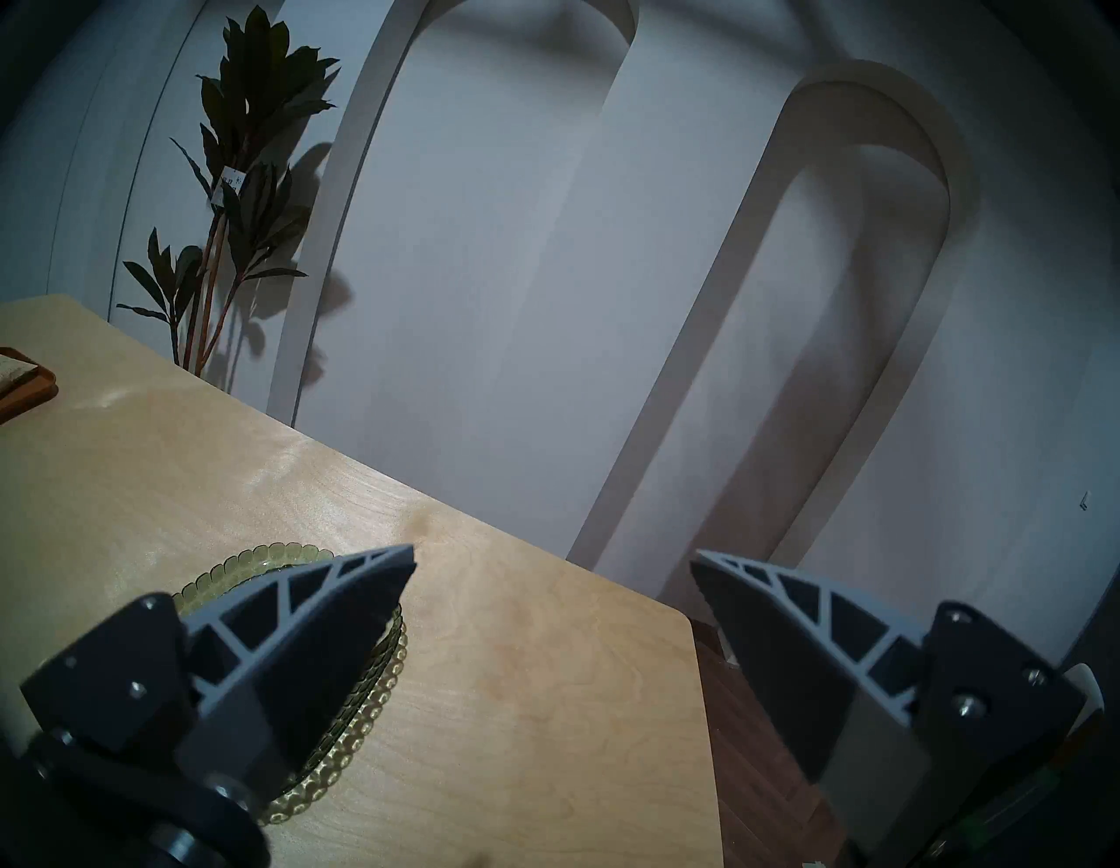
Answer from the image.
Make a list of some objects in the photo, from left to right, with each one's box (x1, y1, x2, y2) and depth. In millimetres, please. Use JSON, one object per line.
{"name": "green potted plant", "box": [116, 6, 338, 376], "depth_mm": 1015}
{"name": "green glass plate", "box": [173, 543, 407, 824], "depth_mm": 231}

